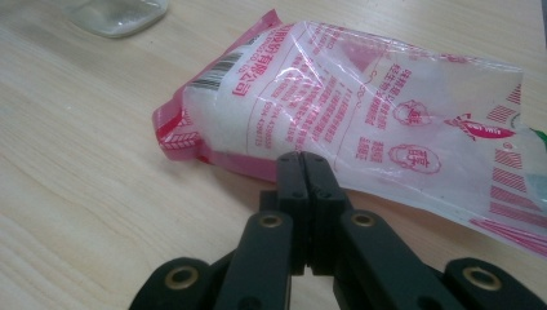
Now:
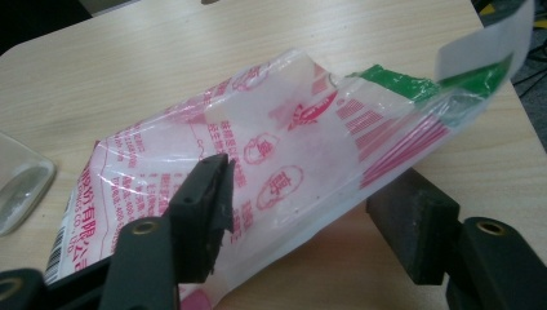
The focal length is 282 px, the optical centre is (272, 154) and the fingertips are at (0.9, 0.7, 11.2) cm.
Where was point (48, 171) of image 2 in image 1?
[161, 8]
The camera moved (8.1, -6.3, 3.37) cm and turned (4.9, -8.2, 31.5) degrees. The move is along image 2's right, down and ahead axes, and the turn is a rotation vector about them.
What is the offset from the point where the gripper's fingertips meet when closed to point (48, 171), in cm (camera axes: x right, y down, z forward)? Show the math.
Same point in image 1: (161, 8)
Lens distortion: small
Corrected for the turn = (161, 8) rotated by (-4.9, 8.2, -31.5) degrees = (158, 105)
Parallax in x = 158 - 48 = 110 px
Pixels from centre = 158 - 272 = -114 px
Depth = (focal length * move right - pixels from centre * move ahead) / parallax = (282 * 8.1 - (-114) * 3.37) / 110 = (2284.2 - (-384.18)) / 110 = 2668.38 / 110 = 24.3 cm
Right of the camera ≈ -19.6 cm
Down from the camera ≈ 1.4 cm
From the fingertips = (right, down, depth) - fingertips = (-19.6, 1.4, 24.3) - (0.9, 0.7, 11.2) = (-20.5, 0.7, 13.1) cm
Between the fingers? no
